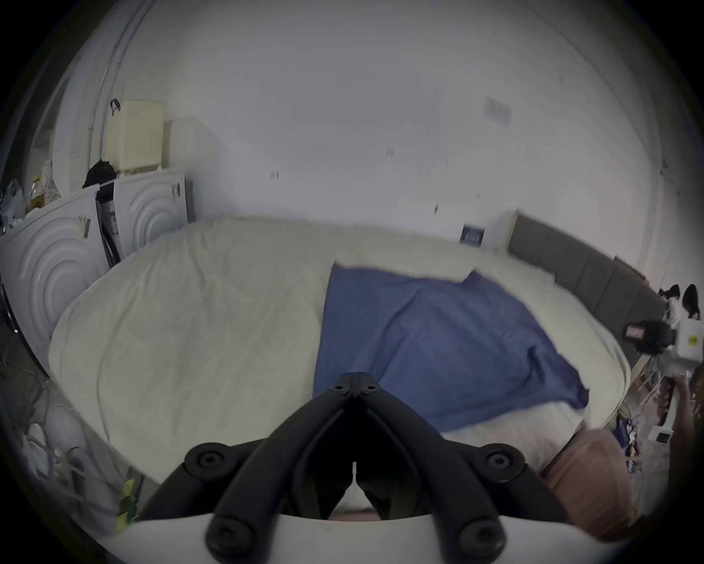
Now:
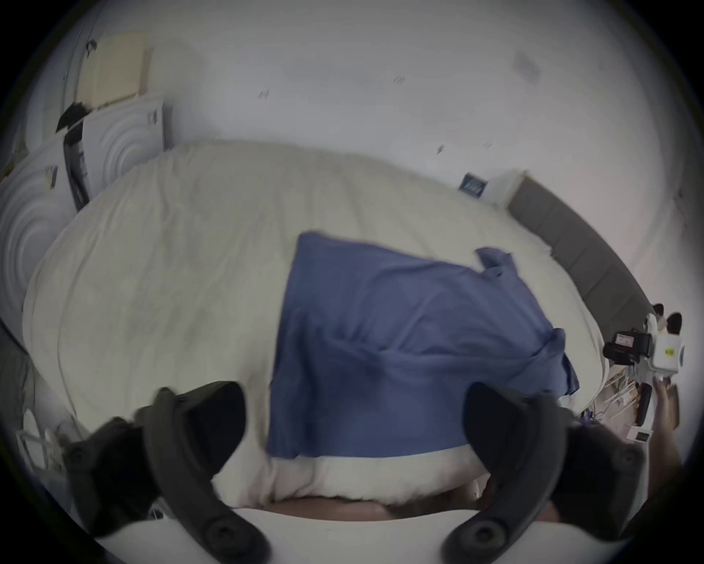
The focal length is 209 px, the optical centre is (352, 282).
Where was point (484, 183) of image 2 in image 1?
[482, 231]
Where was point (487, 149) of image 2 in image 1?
[478, 198]
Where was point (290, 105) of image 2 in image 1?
[299, 182]
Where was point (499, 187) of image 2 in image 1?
[496, 231]
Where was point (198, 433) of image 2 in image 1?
on the gripper
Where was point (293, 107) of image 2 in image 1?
[302, 184]
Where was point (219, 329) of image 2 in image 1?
[261, 378]
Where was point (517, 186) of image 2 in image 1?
[513, 226]
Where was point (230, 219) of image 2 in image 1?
[261, 289]
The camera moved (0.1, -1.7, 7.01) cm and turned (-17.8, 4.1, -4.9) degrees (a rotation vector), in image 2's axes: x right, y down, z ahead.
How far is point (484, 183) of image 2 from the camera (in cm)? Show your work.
Same point in image 1: (482, 231)
Lens distortion: too large to triangulate
Depth ≈ 105.9 cm
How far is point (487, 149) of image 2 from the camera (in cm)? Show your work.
Same point in image 1: (478, 198)
Lens distortion: too large to triangulate
Depth ≈ 90.2 cm
